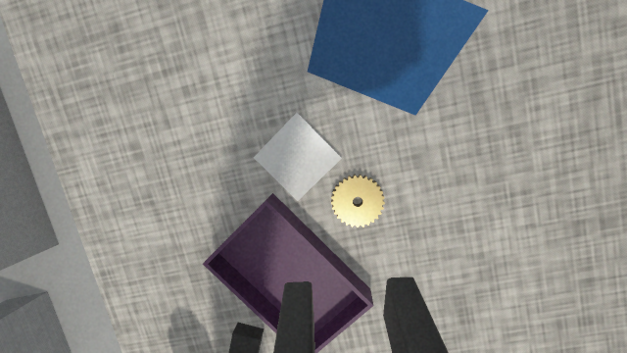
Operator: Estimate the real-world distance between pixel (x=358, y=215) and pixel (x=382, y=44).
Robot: 6 inches
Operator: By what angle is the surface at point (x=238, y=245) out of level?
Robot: 0 deg
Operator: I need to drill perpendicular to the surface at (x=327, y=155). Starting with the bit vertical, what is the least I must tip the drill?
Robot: 1 deg
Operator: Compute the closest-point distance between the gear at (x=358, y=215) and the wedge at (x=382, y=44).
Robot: 3 inches
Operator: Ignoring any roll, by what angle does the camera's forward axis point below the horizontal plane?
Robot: 79 deg
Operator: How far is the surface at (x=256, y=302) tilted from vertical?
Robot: 1 deg
